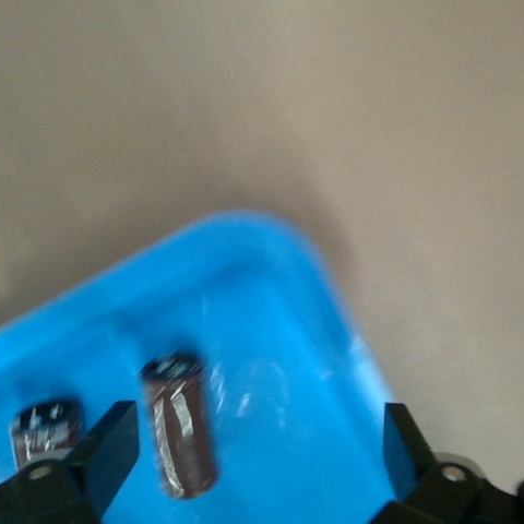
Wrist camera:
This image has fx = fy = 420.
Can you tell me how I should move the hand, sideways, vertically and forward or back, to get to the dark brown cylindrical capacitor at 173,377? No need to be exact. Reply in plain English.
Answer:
4 cm left, 1 cm up and 2 cm forward from the fingertips.
